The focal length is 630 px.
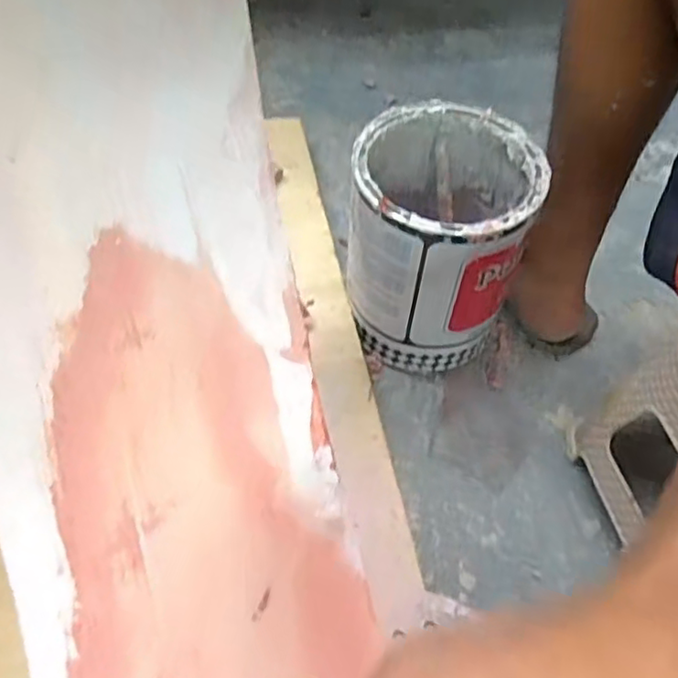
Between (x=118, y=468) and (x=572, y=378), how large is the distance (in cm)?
53.6

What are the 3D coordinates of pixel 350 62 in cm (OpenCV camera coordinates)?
(1.8, -42.6, 96.2)

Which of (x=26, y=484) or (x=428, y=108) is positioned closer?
(x=26, y=484)

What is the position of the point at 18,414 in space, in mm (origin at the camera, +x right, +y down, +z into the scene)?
(-120, 28, 237)

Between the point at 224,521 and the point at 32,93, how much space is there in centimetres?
17.2

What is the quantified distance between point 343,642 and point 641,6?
485 millimetres

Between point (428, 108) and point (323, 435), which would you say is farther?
point (428, 108)

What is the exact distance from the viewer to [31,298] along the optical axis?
23.1 cm

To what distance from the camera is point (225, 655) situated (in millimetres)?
244

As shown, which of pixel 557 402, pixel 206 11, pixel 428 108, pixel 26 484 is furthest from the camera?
pixel 557 402

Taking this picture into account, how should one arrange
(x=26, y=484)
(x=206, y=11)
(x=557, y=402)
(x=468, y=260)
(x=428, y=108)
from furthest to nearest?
(x=557, y=402) > (x=428, y=108) > (x=468, y=260) > (x=26, y=484) > (x=206, y=11)

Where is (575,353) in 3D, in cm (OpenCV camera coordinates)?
(25.5, 1.6, 67.6)

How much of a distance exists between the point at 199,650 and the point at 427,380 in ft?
1.425

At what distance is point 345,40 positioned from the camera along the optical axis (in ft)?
3.363

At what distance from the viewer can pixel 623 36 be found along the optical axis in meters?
0.481

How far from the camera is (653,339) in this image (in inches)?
27.10

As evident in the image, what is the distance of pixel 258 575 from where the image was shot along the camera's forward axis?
0.254 metres

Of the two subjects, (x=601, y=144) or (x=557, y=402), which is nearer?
(x=601, y=144)

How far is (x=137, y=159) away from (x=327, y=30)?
943 mm

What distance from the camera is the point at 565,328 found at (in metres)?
0.643

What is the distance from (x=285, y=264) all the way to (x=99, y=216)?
0.072 meters

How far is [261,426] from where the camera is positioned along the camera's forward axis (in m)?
0.260

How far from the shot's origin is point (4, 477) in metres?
0.238
